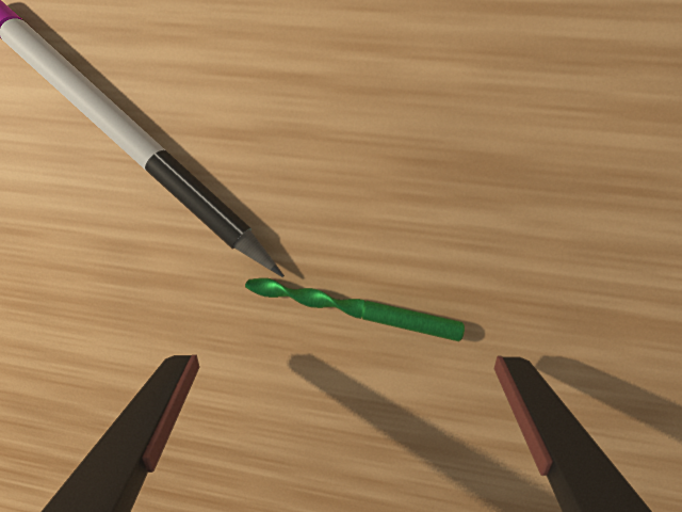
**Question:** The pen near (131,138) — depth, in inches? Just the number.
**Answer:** 4.2

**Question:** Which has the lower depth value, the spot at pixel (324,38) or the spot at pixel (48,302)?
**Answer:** spot at pixel (324,38)

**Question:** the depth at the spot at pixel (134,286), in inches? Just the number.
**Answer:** 4.9

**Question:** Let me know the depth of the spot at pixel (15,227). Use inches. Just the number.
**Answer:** 5.0

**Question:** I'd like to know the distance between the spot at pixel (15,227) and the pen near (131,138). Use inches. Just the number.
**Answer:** 2.2

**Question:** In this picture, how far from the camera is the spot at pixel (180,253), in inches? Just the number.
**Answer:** 4.7

